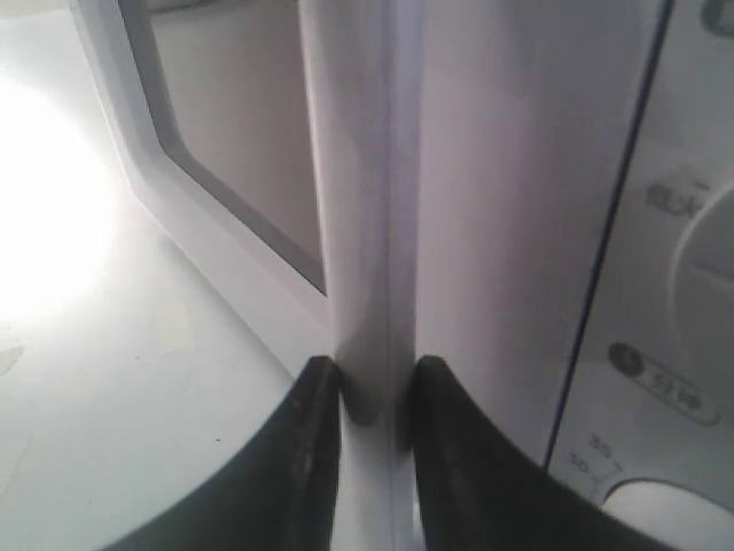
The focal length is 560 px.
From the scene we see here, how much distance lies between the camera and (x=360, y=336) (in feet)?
0.340

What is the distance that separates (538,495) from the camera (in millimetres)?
72

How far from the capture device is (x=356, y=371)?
108 mm

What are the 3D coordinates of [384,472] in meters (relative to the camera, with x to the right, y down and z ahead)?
(0.004, 0.046, 0.118)

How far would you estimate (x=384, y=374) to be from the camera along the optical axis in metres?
0.107

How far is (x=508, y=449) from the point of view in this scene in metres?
0.084

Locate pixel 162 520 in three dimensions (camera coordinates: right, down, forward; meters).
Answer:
(-0.022, 0.029, 0.062)

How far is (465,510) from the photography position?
0.075 metres

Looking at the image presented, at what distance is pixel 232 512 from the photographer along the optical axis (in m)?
0.065

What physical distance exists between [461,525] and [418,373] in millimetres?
38

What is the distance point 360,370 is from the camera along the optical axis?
0.107 metres

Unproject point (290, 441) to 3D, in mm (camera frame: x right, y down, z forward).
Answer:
(-11, 29, 85)

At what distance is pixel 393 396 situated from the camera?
110 mm
